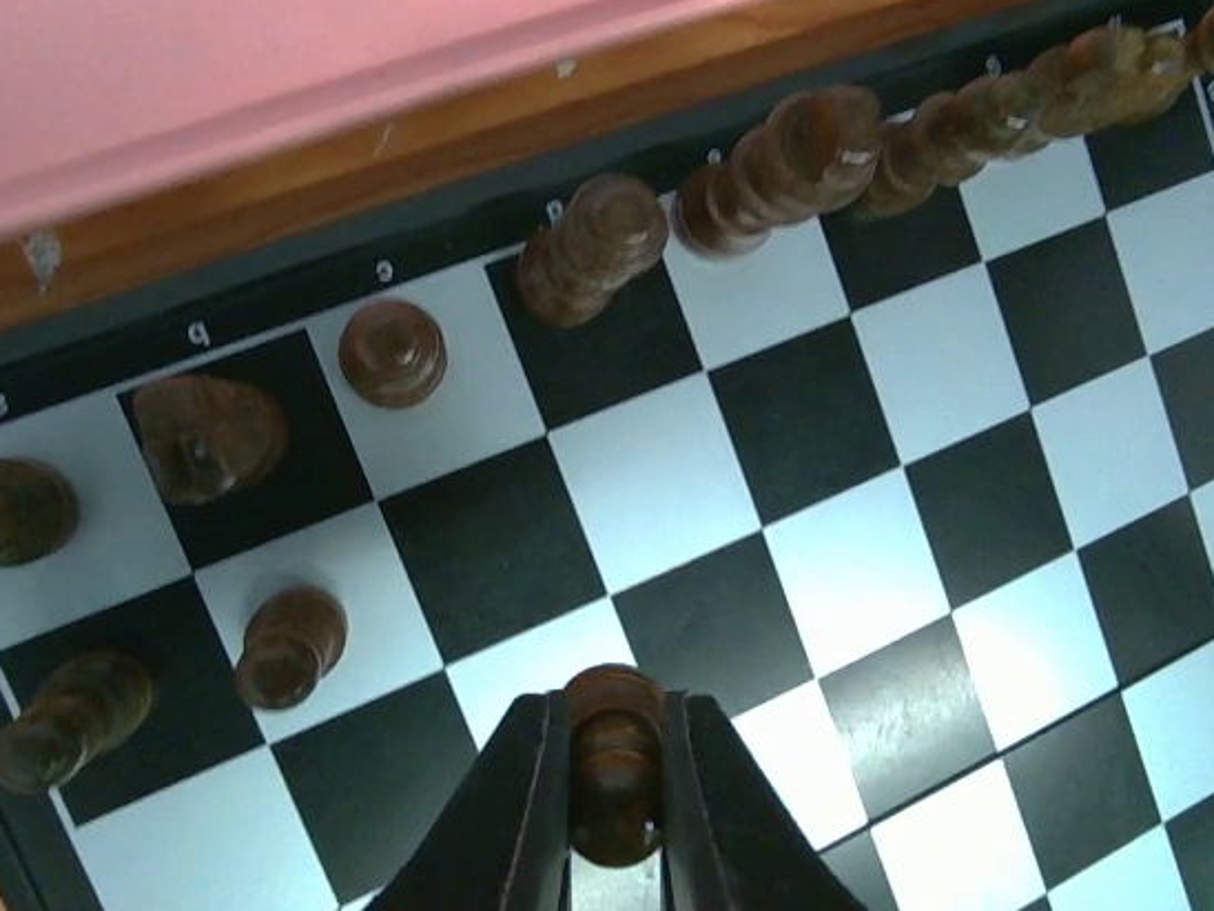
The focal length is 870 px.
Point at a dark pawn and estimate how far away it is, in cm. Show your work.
Location: (85, 710)
Opposite edges: (8, 787), (135, 660)
Apparent size = √((135 − 8)² + (787 − 660)²) = 180 px
Physical size ≈ 2.6 cm
Distance = focal length × physical size ÷ apparent size = 870 × 2.6 ÷ 180 = 12.6 cm
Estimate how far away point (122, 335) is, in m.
0.14
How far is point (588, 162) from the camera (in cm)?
15.4
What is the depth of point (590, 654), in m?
0.16
